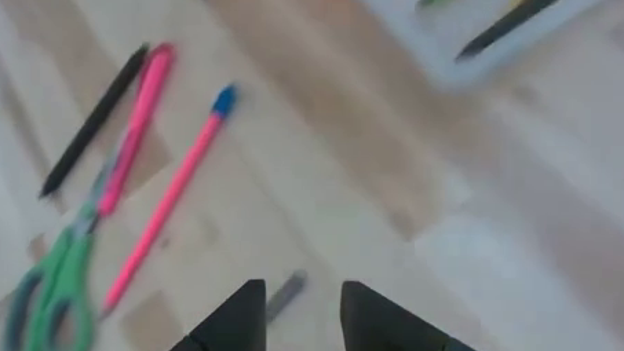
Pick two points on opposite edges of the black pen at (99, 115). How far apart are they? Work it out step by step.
Real span: about 14.6 cm
Edge pixels: (42, 197), (148, 46)
Span in pixels = sqrt((148 - 42)^2 + (197 - 46)^2) = 184 px
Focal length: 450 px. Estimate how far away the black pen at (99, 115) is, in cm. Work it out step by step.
Distance from the camera = focal length * real span / span in pixels = 450 * 14.6 / 184 = 35.7 cm
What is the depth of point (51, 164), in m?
0.361
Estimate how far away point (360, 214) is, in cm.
26.3
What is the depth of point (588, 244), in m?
0.219
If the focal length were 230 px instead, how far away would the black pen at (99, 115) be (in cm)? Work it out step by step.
Distance from the camera = focal length * real span / span in pixels = 230 * 14.6 / 184 = 18.2 cm
